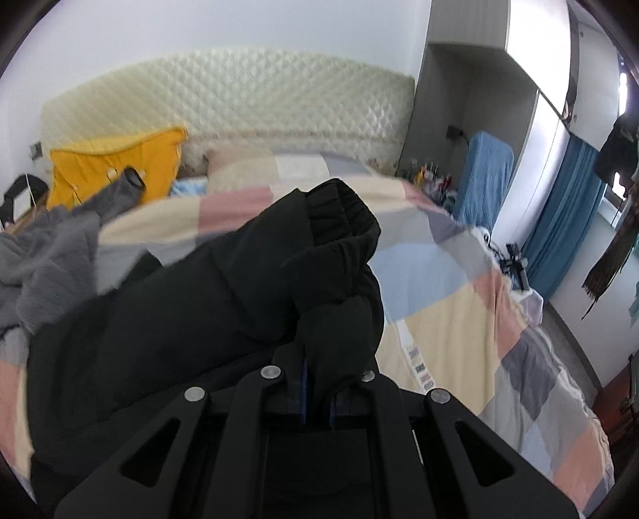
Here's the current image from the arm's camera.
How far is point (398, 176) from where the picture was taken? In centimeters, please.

115.3 cm

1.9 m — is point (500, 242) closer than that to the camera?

Yes

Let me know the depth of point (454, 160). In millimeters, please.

1152 mm

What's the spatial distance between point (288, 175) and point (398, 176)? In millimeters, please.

701 mm

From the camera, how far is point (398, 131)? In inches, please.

39.0 in

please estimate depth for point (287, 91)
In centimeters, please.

75.9 cm

